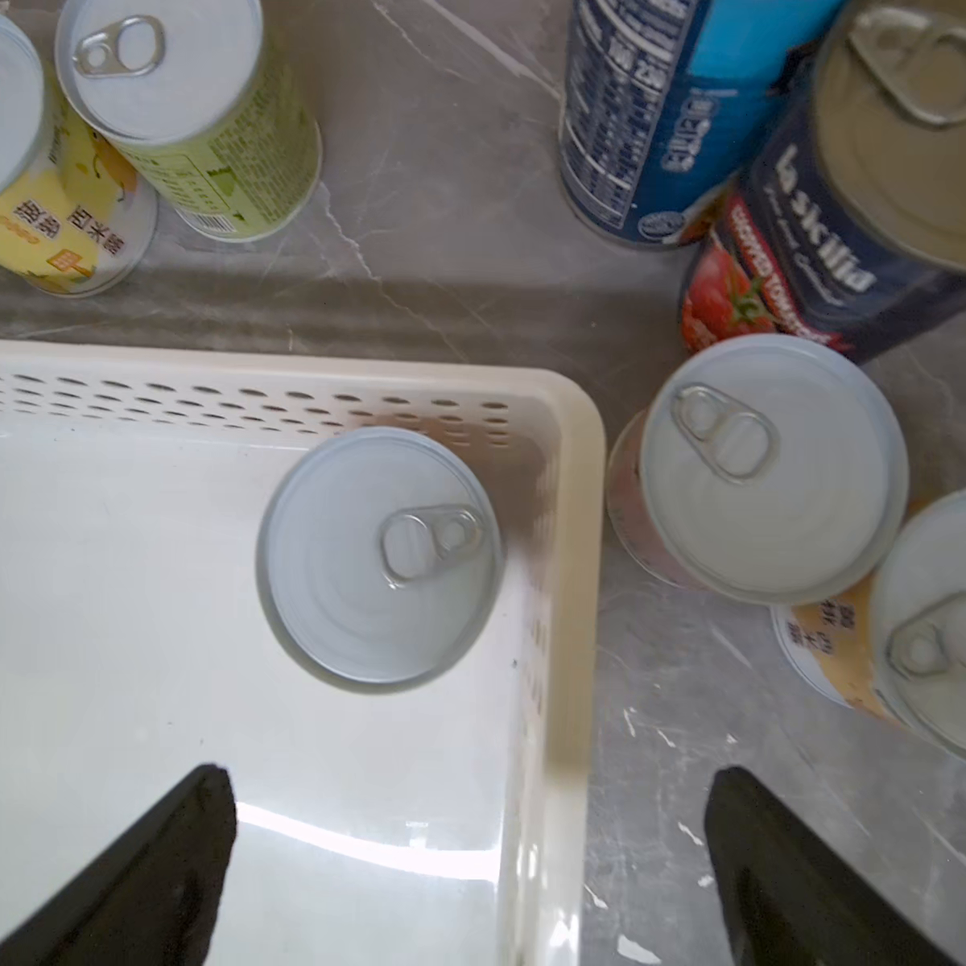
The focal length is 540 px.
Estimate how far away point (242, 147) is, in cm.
20.2
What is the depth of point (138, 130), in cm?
19.0
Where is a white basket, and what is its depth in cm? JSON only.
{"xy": [6, 646], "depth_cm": 23.4}
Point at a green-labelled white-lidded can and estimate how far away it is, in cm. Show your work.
Pixel: (172, 72)
Endpoints: (113, 143), (287, 62)
Size in pixels = sqrt((287 - 113)^2 + (143 - 62)^2) = 192 px
Actual size: about 6.7 cm
Depth = focal length * actual size / size in pixels = 540 * 6.7 / 192 = 18.8 cm
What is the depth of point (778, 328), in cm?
17.0
